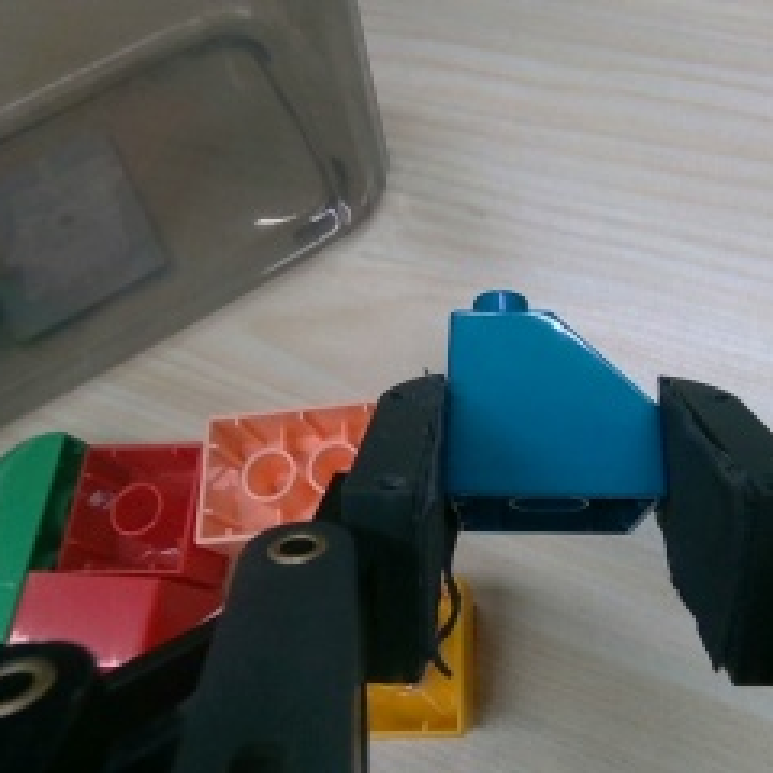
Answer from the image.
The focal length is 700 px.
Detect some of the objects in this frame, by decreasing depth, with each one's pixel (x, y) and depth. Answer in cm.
1. red toy block: [133, 507]; 17.1 cm
2. red toy block: [259, 471]; 17.0 cm
3. red toy block: [117, 620]; 14.5 cm
4. yellow toy block: [433, 706]; 14.3 cm

